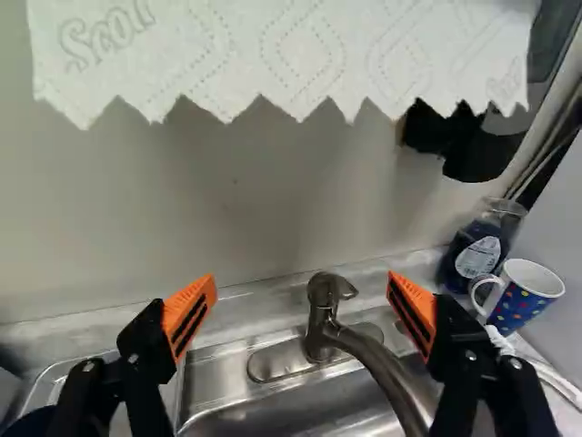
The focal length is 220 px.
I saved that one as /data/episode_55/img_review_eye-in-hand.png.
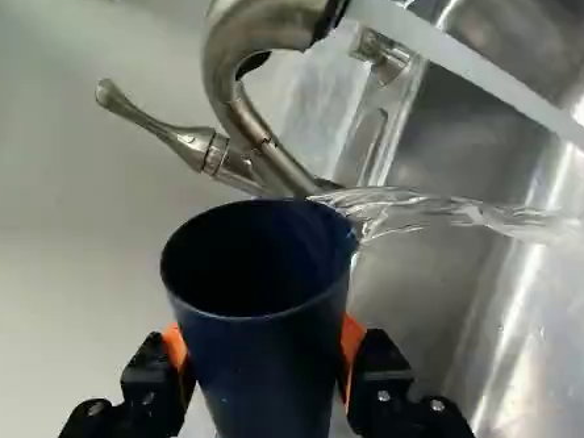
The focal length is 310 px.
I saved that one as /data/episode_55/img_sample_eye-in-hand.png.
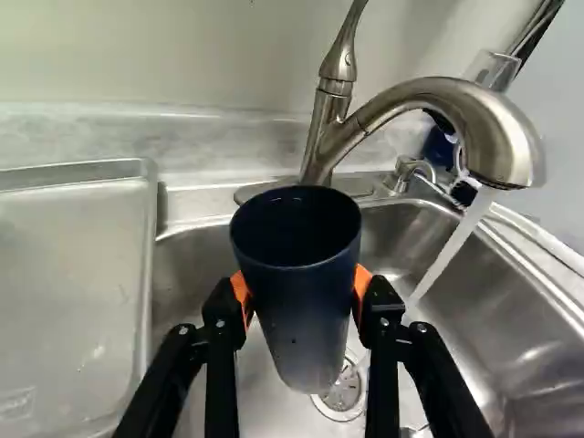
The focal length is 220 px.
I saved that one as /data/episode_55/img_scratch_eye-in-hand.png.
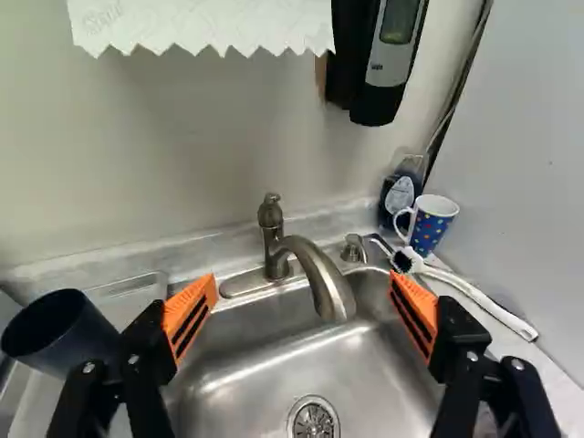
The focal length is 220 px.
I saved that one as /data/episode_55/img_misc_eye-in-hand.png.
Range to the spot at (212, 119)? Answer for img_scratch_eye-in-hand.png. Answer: Roughly 0.326 m from the viewpoint.
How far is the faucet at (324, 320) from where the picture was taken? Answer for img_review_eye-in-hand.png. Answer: It's about 0.316 m away.
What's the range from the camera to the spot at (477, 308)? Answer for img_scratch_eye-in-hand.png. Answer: The camera is 0.405 m from the spot at (477, 308).
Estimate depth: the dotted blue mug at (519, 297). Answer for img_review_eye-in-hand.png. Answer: About 0.358 m from the camera.
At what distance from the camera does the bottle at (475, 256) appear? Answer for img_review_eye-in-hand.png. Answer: I'd say 0.419 m.
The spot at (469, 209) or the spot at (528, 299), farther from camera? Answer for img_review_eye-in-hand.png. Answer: The spot at (469, 209) is the more distant one.
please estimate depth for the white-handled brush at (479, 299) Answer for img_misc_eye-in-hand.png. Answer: Depth: 0.445 m.
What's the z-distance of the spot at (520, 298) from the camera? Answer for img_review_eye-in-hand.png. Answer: 0.358 m, roughly.
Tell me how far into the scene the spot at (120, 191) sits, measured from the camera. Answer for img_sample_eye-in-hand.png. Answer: The depth is 0.383 m.
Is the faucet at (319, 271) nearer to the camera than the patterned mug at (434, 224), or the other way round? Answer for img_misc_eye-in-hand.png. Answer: The faucet is nearer the lens.
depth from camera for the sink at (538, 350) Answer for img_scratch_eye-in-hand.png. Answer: I'd say 0.324 m.
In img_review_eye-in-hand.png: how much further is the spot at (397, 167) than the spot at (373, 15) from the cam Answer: Around 0.270 m deeper.
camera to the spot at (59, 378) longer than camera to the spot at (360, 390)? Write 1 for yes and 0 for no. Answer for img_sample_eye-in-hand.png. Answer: 1
